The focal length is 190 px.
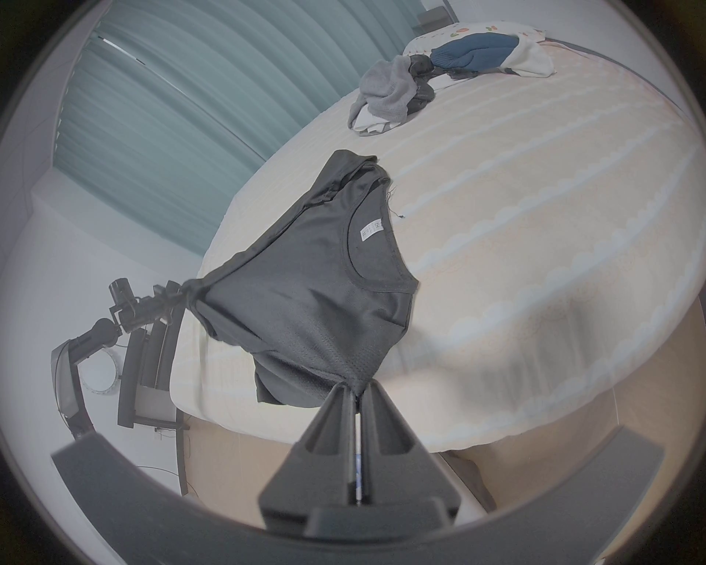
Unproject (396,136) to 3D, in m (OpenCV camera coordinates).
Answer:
(0.084, -0.279, 0.302)

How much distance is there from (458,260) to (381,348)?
10.4 centimetres

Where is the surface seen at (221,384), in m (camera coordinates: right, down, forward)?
(-0.260, 0.202, 0.307)

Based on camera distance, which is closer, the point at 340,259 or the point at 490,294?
the point at 490,294

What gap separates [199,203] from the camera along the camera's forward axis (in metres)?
1.525

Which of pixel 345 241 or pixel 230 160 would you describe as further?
pixel 230 160

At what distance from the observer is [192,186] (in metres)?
1.359

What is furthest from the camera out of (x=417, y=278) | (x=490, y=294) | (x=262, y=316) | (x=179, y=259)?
(x=179, y=259)

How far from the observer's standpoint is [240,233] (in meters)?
0.618

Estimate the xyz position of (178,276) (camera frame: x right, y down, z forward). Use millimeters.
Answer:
(-2142, -87, 1841)

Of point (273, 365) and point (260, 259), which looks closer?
point (273, 365)

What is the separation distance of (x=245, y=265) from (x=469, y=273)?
404mm

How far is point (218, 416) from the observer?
0.289 metres

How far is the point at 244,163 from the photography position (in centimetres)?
133.2

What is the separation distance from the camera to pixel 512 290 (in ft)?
0.405

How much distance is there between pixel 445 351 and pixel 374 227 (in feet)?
0.500

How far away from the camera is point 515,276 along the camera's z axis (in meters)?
0.125

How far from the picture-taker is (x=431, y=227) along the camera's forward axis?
7.48 inches

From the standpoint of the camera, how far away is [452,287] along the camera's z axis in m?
0.155

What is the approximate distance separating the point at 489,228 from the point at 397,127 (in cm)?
31.9

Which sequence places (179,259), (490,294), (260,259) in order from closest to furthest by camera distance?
(490,294) < (260,259) < (179,259)

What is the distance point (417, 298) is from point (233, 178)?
194.2cm

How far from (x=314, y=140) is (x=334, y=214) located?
572 mm
